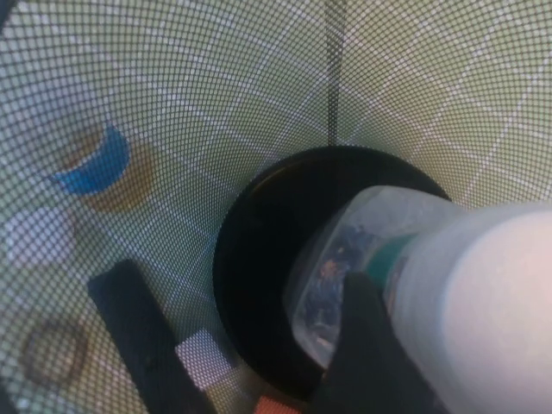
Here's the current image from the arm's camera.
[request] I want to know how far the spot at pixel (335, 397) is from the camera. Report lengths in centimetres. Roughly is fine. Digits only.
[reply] 7
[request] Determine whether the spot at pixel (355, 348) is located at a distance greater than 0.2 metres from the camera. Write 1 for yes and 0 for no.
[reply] 0
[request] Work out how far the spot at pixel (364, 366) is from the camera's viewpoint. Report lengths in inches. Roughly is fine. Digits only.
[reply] 3
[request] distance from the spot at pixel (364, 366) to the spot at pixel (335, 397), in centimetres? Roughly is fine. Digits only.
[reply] 1
